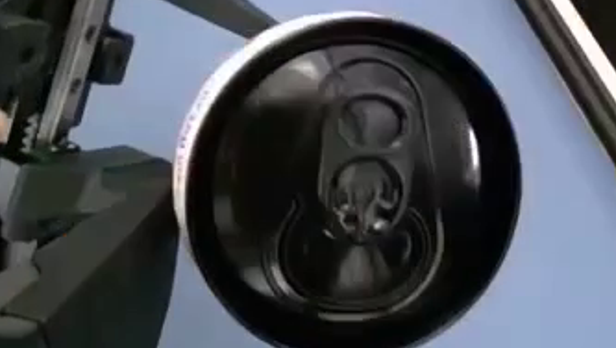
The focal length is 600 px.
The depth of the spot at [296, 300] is 10.9 centimetres.
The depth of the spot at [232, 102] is 10.4 centimetres.
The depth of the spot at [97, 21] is 22.8 centimetres.
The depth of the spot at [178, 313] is 46.4 centimetres.
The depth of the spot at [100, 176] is 22.2 centimetres.
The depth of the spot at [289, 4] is 55.2 centimetres.
